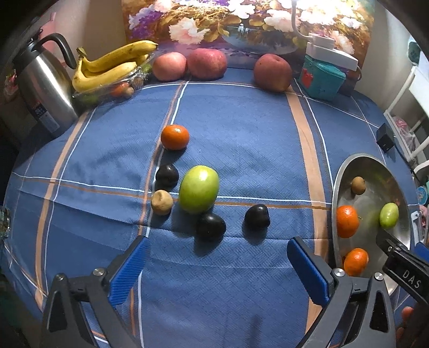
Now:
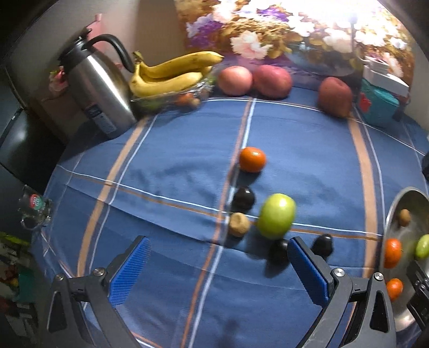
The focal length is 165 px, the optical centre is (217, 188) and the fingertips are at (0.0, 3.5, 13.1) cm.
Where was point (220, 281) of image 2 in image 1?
[152, 264]
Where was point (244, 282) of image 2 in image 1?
[175, 263]
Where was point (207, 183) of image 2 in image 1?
[134, 166]
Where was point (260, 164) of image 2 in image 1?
[182, 140]
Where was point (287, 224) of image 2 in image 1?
[210, 197]
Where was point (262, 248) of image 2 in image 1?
[189, 224]
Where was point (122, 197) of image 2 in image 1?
[63, 192]
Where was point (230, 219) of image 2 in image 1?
[152, 197]
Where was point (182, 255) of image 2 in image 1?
[114, 241]
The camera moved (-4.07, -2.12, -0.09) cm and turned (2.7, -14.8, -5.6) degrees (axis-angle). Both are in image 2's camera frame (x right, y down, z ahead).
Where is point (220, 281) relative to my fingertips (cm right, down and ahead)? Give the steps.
Match in image 1: (152, 264)
Lens distortion: too large to triangulate
Depth: about 16.5 cm
Right of the camera: about 0.4 cm
Down from the camera: about 10.5 cm
Offset = (right, down, depth) - fingertips = (0.4, 10.5, 16.5) - (0.0, 3.5, 13.1) = (0.4, 7.0, 3.4) cm
Between the fingers? no
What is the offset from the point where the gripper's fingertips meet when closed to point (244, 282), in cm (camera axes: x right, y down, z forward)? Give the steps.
Match in image 1: (175, 263)
Lens distortion: too large to triangulate
Depth: about 16.0 cm
Right of the camera: about 3.1 cm
Down from the camera: about 10.5 cm
Offset = (right, down, depth) - fingertips = (3.1, 10.5, 16.0) - (0.0, 3.5, 13.1) = (3.1, 7.0, 2.9) cm
Between the fingers? no
